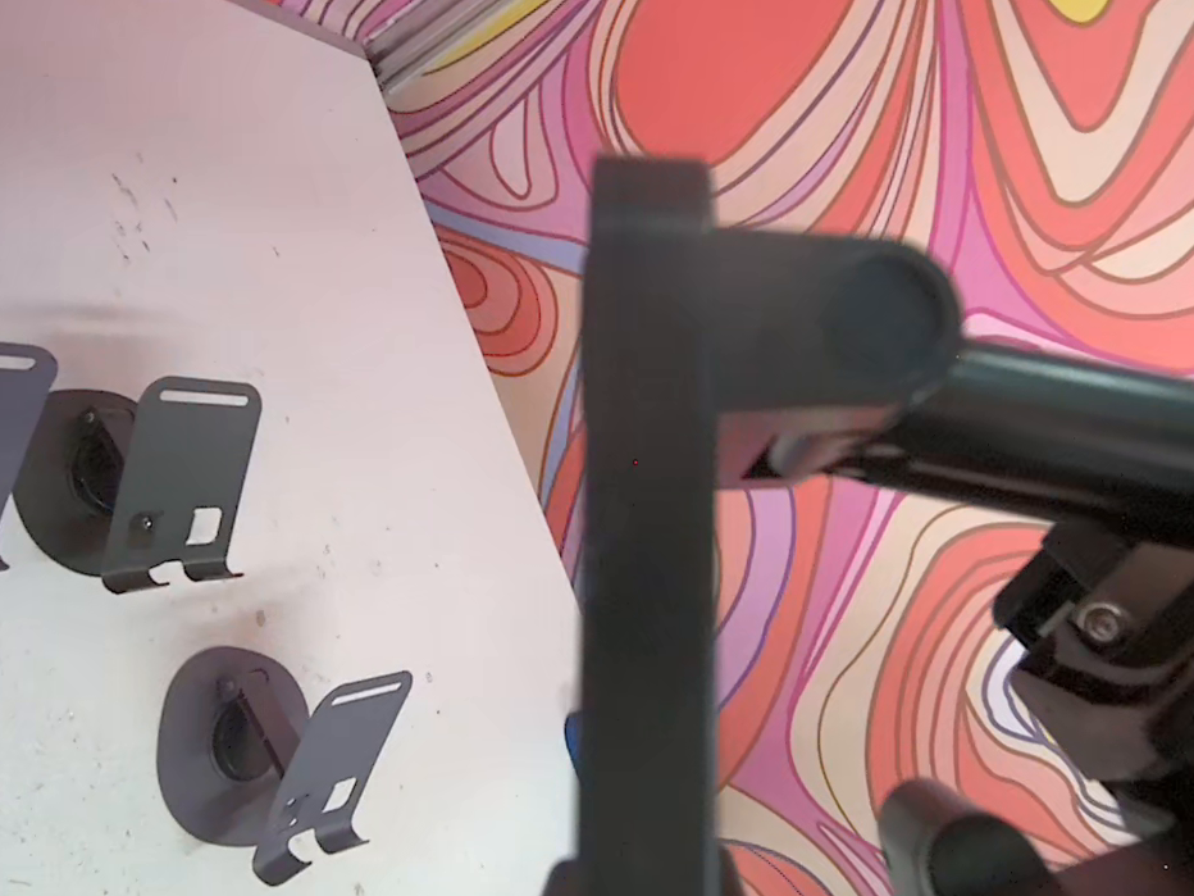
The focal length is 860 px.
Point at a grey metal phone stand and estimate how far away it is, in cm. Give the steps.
Position in the image: (251, 726)
Edges: (156, 752), (366, 782)
Span in pixels = sqrt((366 - 156)^2 + (782 - 752)^2) = 212 px
Physical span ≈ 9.0 cm
Distance from the camera = focal length * physical span / span in pixels = 860 * 9.0 / 212 = 36.5 cm
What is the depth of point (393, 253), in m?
0.668
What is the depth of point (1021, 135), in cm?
61.3
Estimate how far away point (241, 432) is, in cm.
38.0
